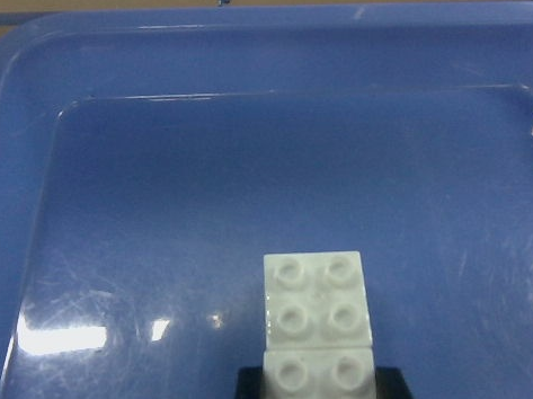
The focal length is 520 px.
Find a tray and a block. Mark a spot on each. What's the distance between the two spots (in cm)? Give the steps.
Tray: at (134, 152), depth ≈ 21.9 cm
Block: at (317, 310), depth ≈ 15.9 cm
Offset in the image plane ≈ 9.1 cm
Depth offset = 21.9 - 15.9 = 6.0 cm
Total distance = √(offset in the image plane² + depth offset²) = √(9.1² + 6.0²) = 10.9 cm
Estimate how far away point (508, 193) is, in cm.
21.1
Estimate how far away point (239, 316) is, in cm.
18.1
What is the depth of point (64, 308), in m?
0.181
